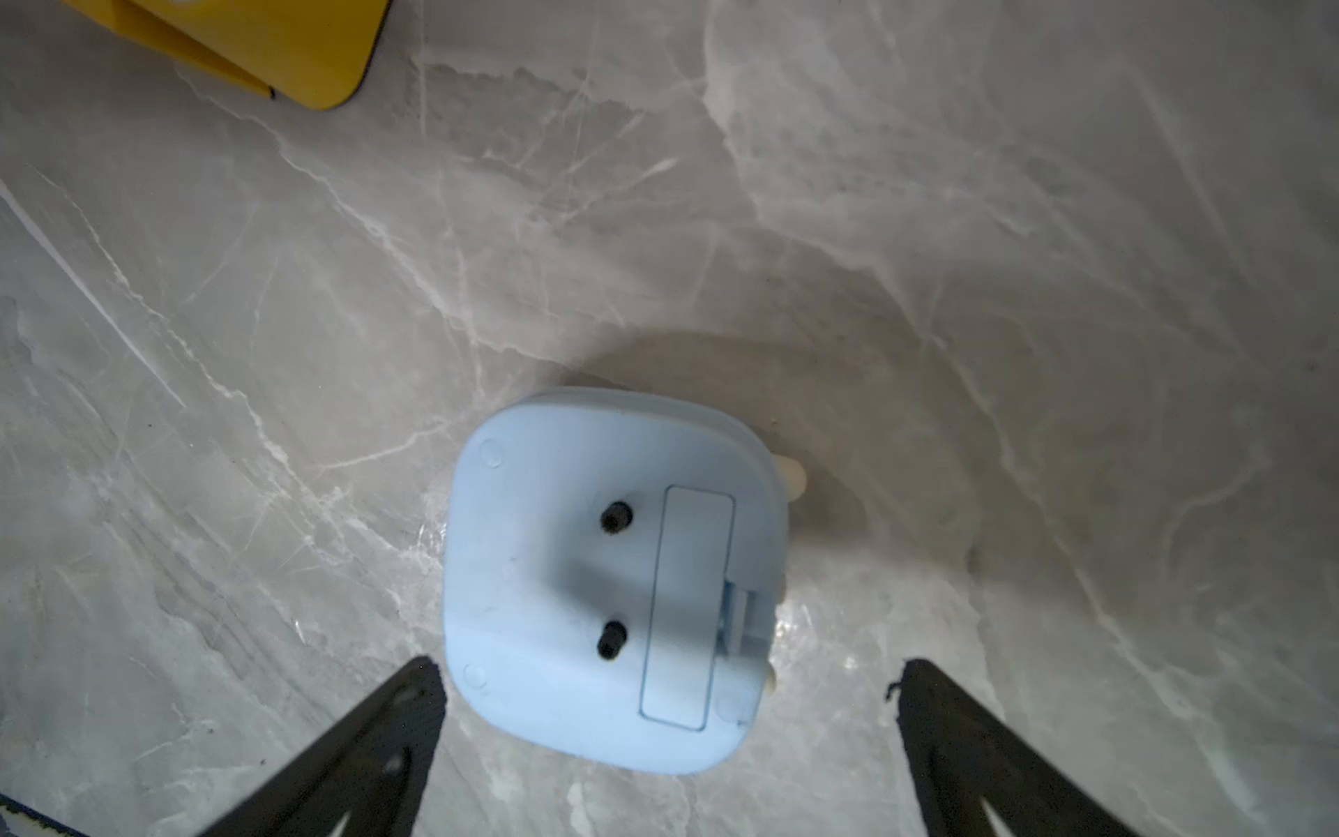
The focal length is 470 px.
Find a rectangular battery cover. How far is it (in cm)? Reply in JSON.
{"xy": [699, 513], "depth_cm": 11.5}
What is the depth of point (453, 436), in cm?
16.6
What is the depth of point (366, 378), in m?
0.169
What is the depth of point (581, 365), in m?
0.156
